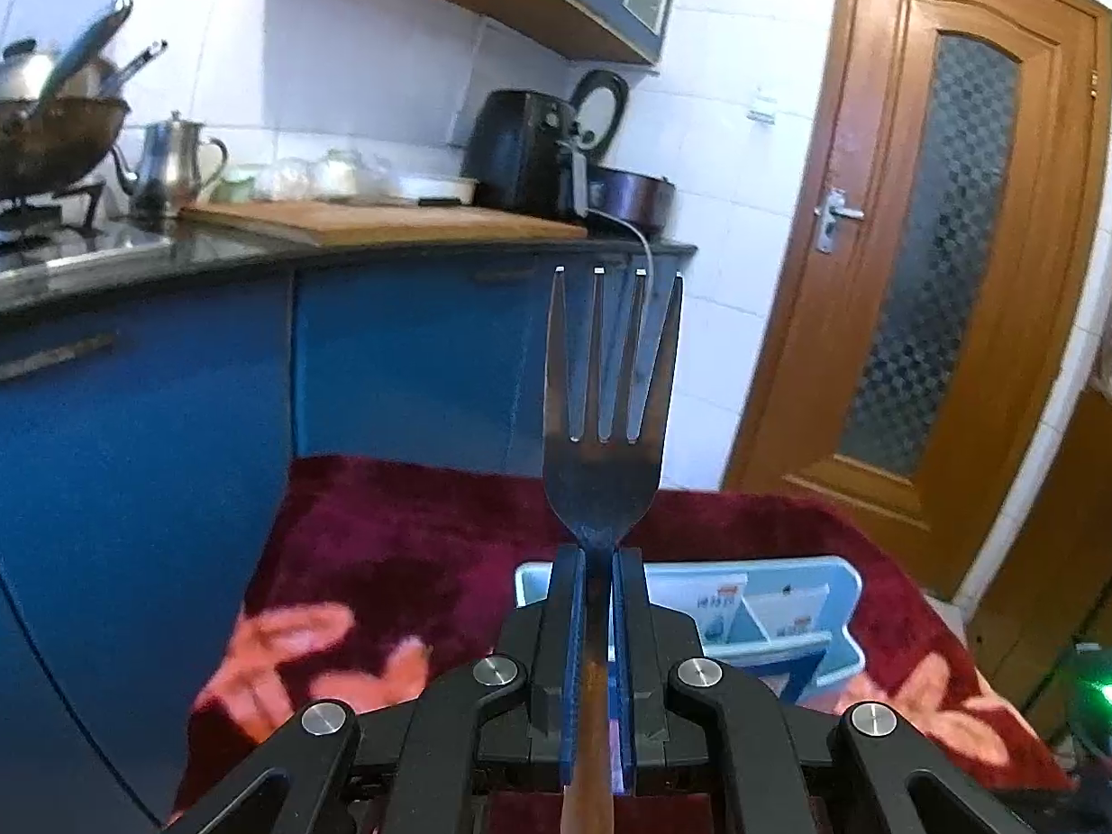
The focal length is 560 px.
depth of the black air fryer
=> 106.4 cm
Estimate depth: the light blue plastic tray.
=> 22.6 cm
